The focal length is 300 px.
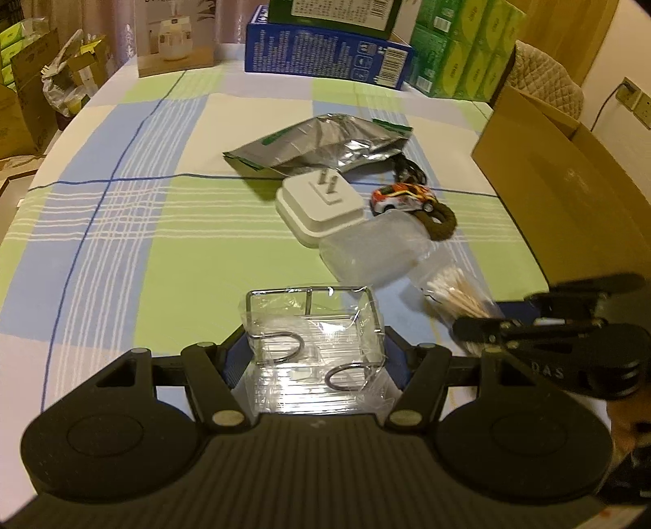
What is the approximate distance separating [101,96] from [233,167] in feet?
1.014

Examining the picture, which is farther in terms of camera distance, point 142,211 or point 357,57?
point 357,57

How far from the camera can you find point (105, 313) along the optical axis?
0.587 feet

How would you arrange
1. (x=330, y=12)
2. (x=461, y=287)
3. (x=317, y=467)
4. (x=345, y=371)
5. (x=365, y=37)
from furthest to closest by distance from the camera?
1. (x=365, y=37)
2. (x=330, y=12)
3. (x=461, y=287)
4. (x=345, y=371)
5. (x=317, y=467)

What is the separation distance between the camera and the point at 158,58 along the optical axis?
1.208 feet

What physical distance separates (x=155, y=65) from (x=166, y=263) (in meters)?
0.391

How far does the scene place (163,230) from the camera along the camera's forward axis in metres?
0.230

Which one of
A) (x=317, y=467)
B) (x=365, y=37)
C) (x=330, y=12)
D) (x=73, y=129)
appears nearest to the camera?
(x=317, y=467)

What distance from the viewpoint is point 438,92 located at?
49.7cm

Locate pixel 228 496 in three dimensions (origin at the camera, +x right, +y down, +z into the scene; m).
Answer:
(-0.015, 0.040, 0.038)

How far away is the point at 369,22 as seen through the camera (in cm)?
37.0

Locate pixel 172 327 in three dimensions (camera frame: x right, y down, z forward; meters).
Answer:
(-0.098, 0.046, 0.186)

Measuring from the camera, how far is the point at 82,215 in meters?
0.221

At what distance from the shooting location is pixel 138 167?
0.266 m

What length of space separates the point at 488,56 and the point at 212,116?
1.832 feet

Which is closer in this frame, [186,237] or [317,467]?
[317,467]

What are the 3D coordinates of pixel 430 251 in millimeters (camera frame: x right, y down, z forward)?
(94, -6, 243)

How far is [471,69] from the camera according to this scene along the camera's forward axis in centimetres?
47.4

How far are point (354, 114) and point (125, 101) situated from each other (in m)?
0.335

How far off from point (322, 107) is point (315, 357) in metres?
0.357

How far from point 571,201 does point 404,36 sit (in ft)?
1.563

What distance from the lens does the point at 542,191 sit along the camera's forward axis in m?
0.268
